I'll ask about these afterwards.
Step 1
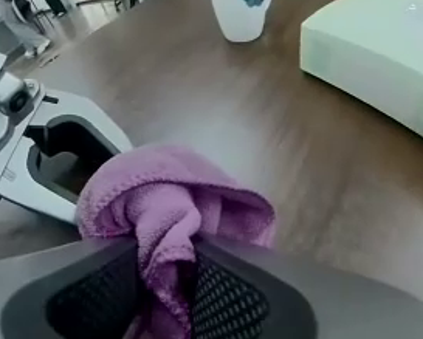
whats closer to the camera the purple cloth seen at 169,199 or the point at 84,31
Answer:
The purple cloth seen at 169,199
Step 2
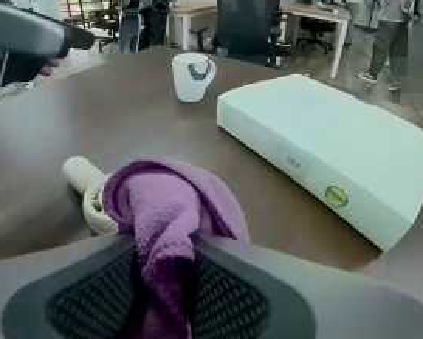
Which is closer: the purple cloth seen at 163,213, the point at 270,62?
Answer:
The purple cloth seen at 163,213
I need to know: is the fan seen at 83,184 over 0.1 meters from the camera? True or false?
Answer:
True
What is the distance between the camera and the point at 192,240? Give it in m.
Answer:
0.103 meters
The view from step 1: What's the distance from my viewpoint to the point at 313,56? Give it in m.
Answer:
0.227 meters
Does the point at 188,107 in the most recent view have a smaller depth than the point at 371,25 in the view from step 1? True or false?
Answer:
False
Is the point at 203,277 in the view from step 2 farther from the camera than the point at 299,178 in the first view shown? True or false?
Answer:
False
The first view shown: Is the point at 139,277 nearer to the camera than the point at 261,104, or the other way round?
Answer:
The point at 139,277
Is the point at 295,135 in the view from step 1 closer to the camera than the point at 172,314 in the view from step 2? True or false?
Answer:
False
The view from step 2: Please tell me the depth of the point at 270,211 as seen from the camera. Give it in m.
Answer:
0.304 meters
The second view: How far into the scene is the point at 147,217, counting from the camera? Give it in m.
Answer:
0.101 meters
